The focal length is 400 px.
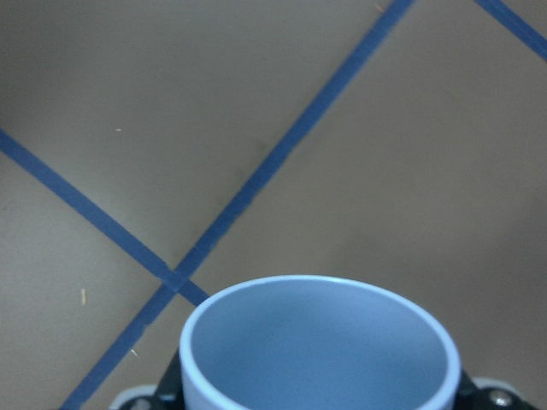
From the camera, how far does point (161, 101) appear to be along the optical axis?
0.229m

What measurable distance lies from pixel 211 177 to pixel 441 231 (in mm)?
137

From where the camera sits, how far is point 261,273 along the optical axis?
0.231 m

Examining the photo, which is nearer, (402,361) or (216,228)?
(402,361)

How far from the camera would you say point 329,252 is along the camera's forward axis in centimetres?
23.1

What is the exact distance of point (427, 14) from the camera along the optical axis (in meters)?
0.228

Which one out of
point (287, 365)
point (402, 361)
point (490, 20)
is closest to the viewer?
point (402, 361)

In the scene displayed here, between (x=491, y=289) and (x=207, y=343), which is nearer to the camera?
(x=207, y=343)

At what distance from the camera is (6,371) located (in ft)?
0.761

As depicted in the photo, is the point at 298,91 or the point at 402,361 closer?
the point at 402,361

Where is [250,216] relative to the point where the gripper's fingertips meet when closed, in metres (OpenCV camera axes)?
(-0.026, -0.052, 0.070)

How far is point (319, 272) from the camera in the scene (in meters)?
0.231

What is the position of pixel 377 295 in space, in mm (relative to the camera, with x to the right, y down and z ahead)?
(38, 33, 147)

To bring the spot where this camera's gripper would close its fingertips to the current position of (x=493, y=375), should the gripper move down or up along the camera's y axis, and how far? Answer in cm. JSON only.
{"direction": "down", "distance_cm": 4.2}

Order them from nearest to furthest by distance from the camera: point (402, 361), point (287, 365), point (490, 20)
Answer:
point (402, 361) → point (287, 365) → point (490, 20)

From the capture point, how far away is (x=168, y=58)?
0.229 m

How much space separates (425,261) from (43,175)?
0.747 ft

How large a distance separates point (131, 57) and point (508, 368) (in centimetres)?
28.5

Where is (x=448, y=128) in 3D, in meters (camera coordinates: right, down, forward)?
(0.100, -0.045, 0.229)

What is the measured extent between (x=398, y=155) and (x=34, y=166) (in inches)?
8.32

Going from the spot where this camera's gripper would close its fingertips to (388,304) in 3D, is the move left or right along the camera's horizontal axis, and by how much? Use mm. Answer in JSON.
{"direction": "right", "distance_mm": 29}

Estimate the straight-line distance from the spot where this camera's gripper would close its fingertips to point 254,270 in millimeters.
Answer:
77

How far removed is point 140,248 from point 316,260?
0.103 meters

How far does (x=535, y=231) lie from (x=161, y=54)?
0.240 metres

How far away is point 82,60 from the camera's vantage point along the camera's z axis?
22.9cm

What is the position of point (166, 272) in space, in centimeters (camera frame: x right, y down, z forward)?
(-6.3, 3.8, 23.1)

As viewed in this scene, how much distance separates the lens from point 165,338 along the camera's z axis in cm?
23.2
